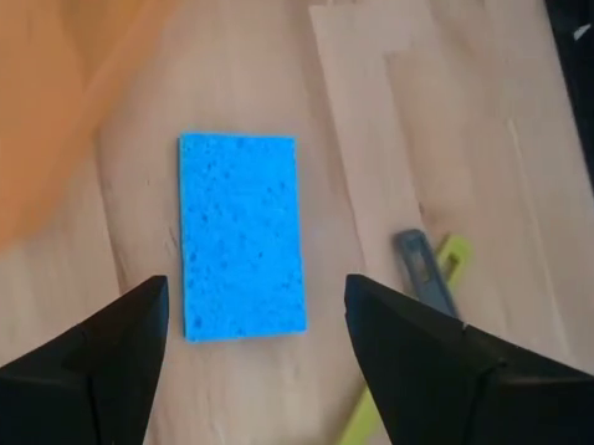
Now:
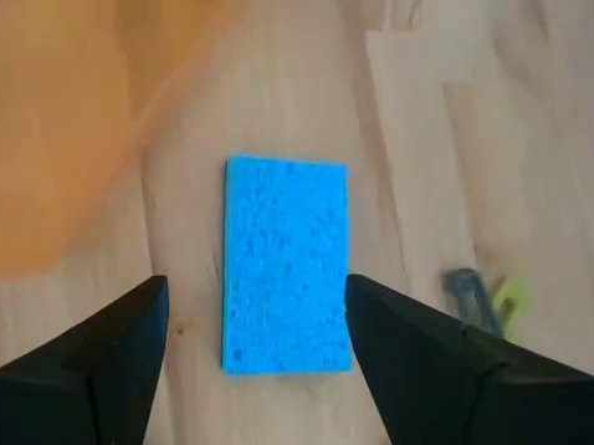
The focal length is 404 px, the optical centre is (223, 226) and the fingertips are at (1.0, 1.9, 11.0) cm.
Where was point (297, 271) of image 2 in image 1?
[252, 241]
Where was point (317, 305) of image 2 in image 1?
[273, 271]
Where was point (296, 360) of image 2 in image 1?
[255, 324]
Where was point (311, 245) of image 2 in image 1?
[264, 215]
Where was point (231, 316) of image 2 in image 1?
[190, 286]
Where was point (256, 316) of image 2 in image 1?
[214, 285]
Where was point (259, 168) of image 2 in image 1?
[209, 144]
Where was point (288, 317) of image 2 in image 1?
[246, 284]
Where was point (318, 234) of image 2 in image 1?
[271, 204]
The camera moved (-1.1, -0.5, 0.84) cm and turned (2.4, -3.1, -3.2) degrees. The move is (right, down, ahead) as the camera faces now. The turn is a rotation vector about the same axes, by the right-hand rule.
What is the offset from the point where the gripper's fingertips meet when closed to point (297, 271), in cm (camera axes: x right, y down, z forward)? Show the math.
Match in image 1: (252, 241)
Lens distortion: small
Corrected for the turn = (252, 241) rotated by (-2.4, 3.1, 3.2) degrees = (273, 260)
Parallax in x = 273 − 297 = -24 px
Pixels from centre = 273 − 223 = 50 px
Depth = (focal length × move right − pixels from centre × move ahead) ÷ parallax = (404 × (-1.1) − 50 × 0.84) ÷ (-24) = (-444.4 − 42) ÷ (-24) = -486.4 ÷ (-24) = 20.3 cm
Right of the camera = (x − centre x) × depth ÷ focal length = (297 − 223) × 20.3 ÷ 404 = 3.7 cm
Down from the camera = (y − centre y) × depth ÷ focal length = (271 − 226) × 20.3 ÷ 404 = 2.3 cm
From the fingertips = (right, down, depth) − fingertips = (3.7, 2.3, 20.3) − (1.0, 1.9, 11.0) = (2.7, 0.4, 9.3) cm
If I closed now, would that point be between the fingertips? no
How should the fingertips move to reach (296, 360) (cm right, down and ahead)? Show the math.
Match in image 1: (255, 324)
Lens distortion: small
Corrected for the turn = (255, 324) rotated by (-2.4, 3.1, 3.2) degrees = (271, 345)
Parallax in x = 271 − 296 = -25 px
Pixels from centre = 271 − 223 = 48 px
Depth = (focal length × move right − pixels from centre × move ahead) ÷ parallax = (404 × (-1.1) − 48 × 0.84) ÷ (-25) = (-444.4 − 40.32) ÷ (-25) = -484.72 ÷ (-25) = 19.4 cm
Right of the camera = (x − centre x) × depth ÷ focal length = (296 − 223) × 19.4 ÷ 404 = 3.5 cm
Down from the camera = (y − centre y) × depth ÷ focal length = (360 − 226) × 19.4 ÷ 404 = 6.4 cm
From the fingertips = (right, down, depth) − fingertips = (3.5, 6.4, 19.4) − (1.0, 1.9, 11.0) = (2.5, 4.5, 8.4) cm
If I closed now, would that point be between the fingertips? no
